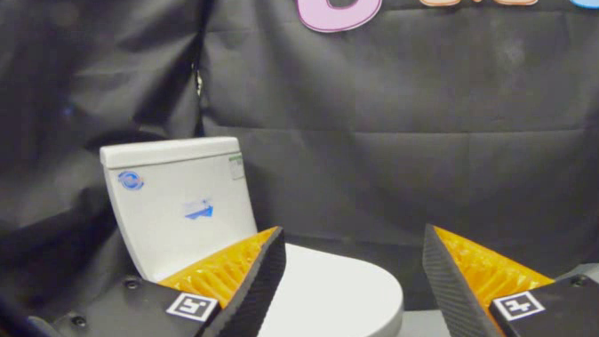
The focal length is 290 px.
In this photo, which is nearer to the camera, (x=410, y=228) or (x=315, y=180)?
(x=410, y=228)

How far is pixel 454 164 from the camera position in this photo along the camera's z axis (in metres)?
0.66

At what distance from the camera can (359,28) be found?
2.234ft

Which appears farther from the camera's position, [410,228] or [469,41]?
[410,228]

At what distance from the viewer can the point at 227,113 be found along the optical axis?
0.94 m

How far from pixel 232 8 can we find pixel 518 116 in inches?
38.50

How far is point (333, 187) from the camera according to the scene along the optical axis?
0.83 metres

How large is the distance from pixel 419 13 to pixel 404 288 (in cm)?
93.2

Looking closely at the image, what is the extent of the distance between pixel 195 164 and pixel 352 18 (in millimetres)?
589

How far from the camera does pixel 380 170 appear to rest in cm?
75.0

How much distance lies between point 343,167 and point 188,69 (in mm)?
647

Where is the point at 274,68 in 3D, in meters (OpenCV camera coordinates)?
(-0.087, -0.343, 0.835)

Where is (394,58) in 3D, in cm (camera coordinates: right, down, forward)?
(23.5, -32.0, 66.1)

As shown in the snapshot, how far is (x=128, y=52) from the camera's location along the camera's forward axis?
0.72m

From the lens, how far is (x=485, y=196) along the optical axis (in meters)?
0.64

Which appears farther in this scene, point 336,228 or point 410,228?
point 336,228

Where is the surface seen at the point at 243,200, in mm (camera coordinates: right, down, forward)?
(-145, 97, 744)

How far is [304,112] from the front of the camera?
0.82m

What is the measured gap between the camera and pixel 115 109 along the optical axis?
2.327 ft

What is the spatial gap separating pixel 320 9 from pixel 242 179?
1.915 ft

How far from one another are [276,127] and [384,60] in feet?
1.27
